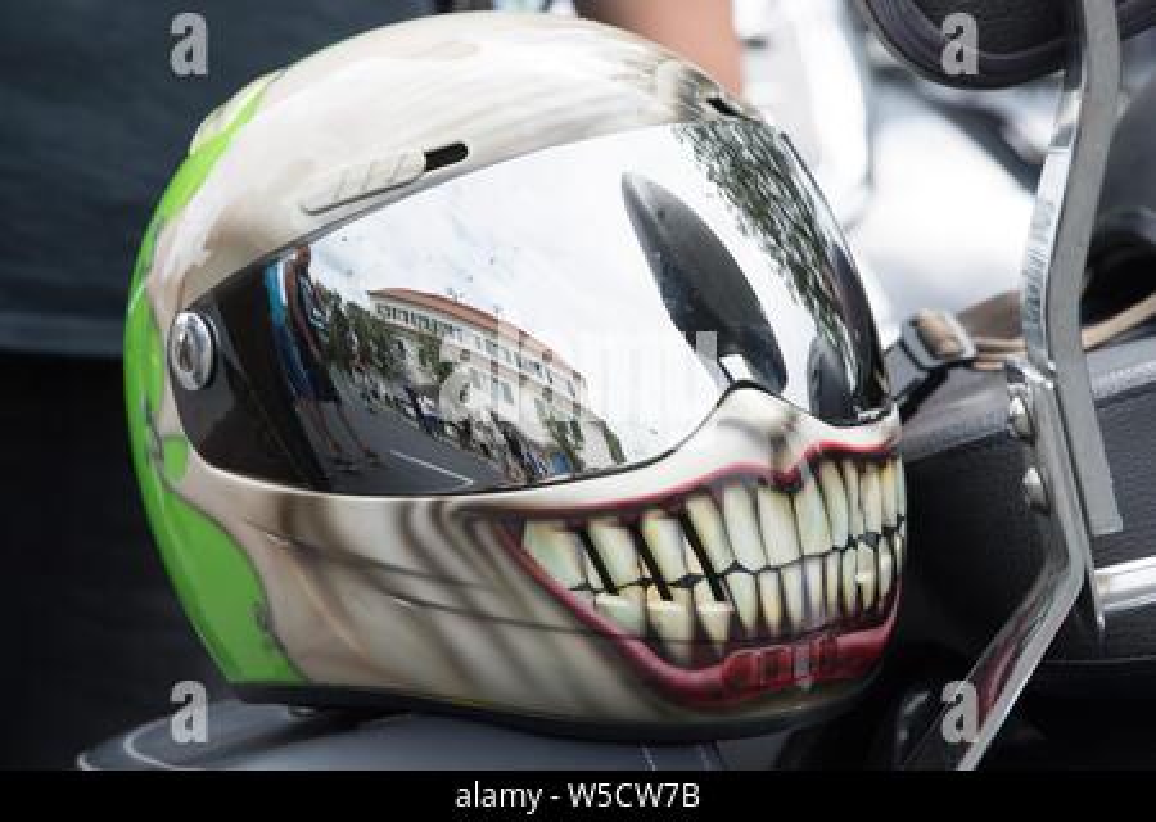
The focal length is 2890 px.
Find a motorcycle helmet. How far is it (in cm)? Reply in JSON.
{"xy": [512, 391], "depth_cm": 108.6}
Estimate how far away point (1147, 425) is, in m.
1.101
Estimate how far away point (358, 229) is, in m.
1.109
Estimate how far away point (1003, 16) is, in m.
1.048
